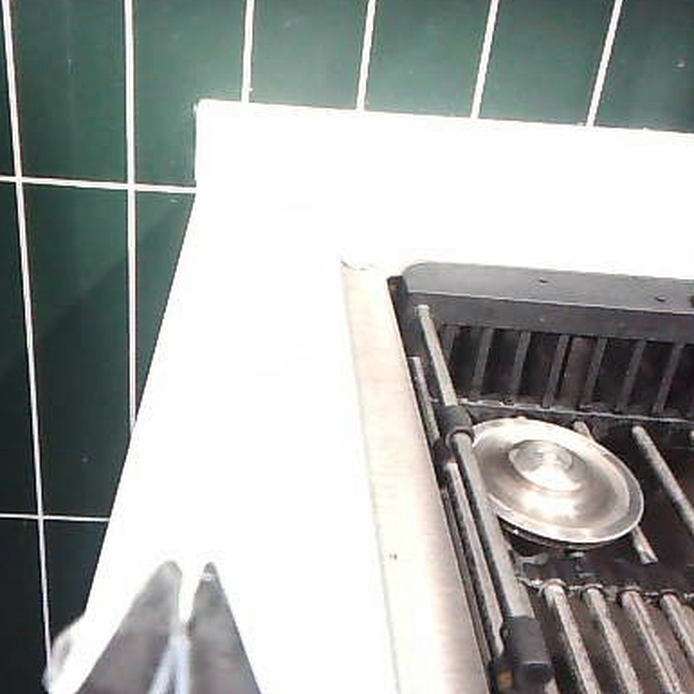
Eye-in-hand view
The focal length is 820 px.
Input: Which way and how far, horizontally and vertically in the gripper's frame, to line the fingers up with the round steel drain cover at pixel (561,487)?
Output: Shift 0.142 metres to the right and 0.196 metres down.
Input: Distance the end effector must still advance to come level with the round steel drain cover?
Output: Looks like 0.219 metres.
